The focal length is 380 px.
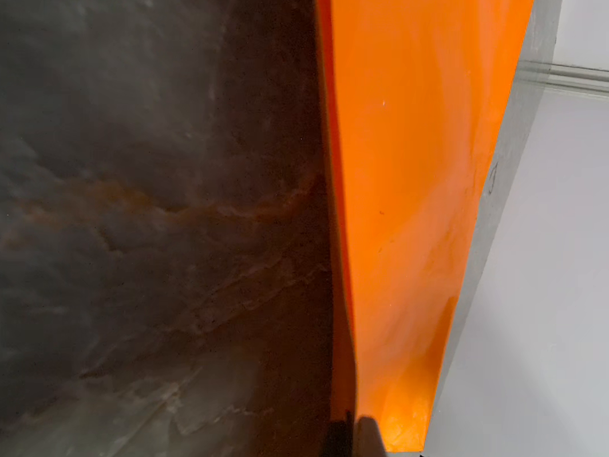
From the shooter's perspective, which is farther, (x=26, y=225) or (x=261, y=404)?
(x=261, y=404)

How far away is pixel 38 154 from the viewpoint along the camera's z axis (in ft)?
0.215

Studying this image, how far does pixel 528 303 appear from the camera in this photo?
65.8cm

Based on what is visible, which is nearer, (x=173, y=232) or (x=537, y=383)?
(x=173, y=232)

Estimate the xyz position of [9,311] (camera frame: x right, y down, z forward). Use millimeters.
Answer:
(-48, 13, 69)

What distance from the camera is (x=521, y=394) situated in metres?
0.644

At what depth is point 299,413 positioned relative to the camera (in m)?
0.174

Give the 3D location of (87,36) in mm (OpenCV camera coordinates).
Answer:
(-35, -29, 66)

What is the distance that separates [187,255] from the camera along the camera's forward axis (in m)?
0.096

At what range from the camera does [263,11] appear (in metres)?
0.092

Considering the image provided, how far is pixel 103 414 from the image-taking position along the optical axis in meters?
0.090

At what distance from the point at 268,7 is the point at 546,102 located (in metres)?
0.782

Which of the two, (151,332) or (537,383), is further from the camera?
(537,383)

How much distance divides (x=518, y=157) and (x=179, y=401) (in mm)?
687

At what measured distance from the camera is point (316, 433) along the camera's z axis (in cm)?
19.8

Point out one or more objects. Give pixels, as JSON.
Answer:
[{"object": "orange paper sheet", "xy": [411, 122]}]

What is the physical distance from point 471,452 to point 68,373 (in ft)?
2.503

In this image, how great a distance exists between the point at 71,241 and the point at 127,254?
0.012 metres
